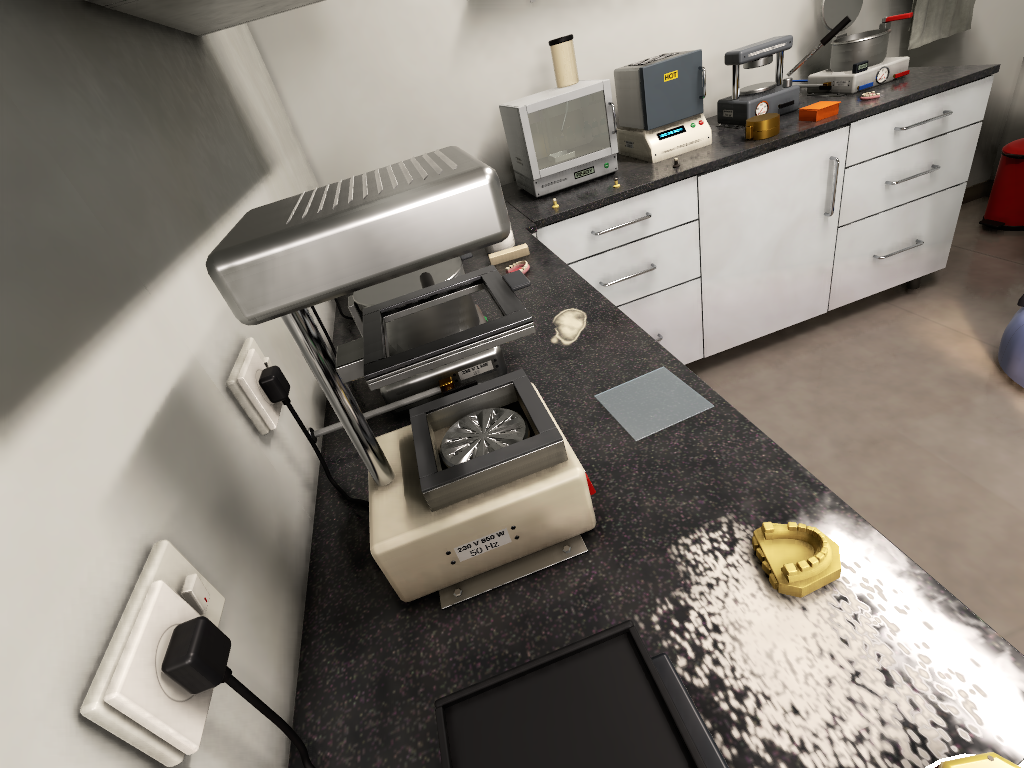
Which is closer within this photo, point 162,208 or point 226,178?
point 162,208

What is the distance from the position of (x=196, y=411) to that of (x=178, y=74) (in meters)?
0.668

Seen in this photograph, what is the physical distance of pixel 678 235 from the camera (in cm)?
175.7

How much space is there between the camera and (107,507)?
0.363 metres

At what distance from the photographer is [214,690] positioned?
40.3 centimetres

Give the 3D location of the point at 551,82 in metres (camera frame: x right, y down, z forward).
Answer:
(0.155, -1.181, 1.956)

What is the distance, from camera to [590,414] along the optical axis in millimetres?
752

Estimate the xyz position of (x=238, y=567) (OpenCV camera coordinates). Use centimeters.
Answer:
(-27.2, 18.3, 49.7)

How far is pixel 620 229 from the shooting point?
1.690m

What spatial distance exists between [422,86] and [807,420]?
185.7 centimetres

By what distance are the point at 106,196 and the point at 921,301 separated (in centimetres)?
275.4

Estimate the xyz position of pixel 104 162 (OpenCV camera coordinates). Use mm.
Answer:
(-425, -231, 521)

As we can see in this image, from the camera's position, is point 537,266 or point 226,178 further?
point 537,266

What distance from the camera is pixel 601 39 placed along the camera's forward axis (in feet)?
6.321

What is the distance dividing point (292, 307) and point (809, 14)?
2.652 meters

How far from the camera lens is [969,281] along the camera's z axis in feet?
7.217

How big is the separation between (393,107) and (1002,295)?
2.571 m

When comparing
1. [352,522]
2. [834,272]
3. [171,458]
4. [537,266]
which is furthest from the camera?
[834,272]

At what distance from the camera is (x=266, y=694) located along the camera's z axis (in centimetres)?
46.8

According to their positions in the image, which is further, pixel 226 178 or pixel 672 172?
pixel 672 172

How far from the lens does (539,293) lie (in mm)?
1143

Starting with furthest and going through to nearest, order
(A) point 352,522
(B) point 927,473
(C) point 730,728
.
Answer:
(B) point 927,473 > (A) point 352,522 > (C) point 730,728

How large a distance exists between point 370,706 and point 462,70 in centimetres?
202.3
